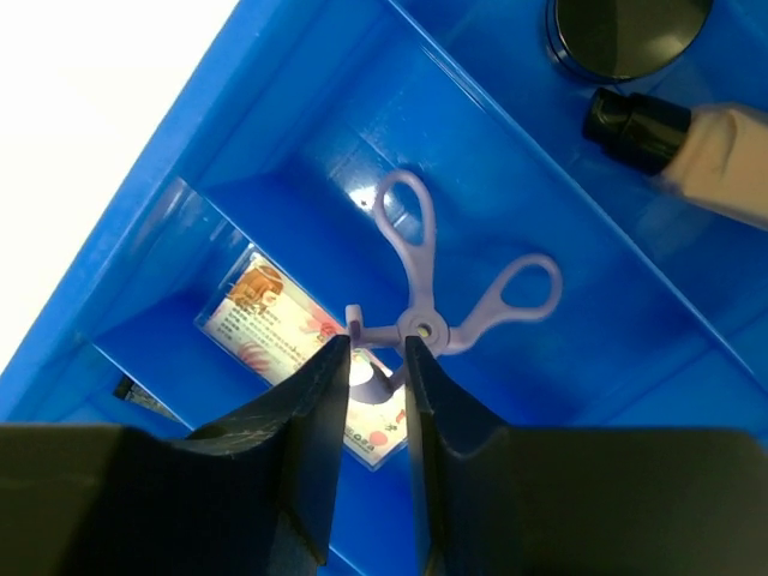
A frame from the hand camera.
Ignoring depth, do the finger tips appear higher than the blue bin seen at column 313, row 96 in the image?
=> no
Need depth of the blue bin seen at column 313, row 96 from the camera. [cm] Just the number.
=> 17.4
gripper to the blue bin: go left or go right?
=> left
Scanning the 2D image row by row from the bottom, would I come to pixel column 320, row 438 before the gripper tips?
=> yes
